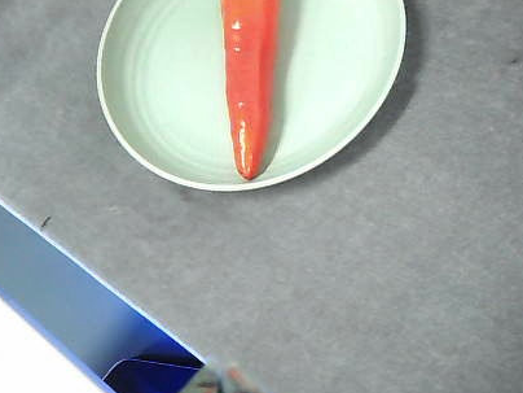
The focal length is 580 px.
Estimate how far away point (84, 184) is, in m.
0.401
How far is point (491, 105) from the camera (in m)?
0.347
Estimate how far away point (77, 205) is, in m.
0.398
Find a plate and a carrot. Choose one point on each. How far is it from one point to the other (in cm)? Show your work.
Plate: at (341, 52), depth: about 37.6 cm
Carrot: at (250, 60), depth: about 36.1 cm
Offset in the image plane: about 6.0 cm
Depth offset = 37.6 - 36.1 = 1.5 cm
Straight-line distance = sqrt(offset in the image plane^2 + depth offset^2) = sqrt(6.0^2 + 1.5^2) = 6.2 cm
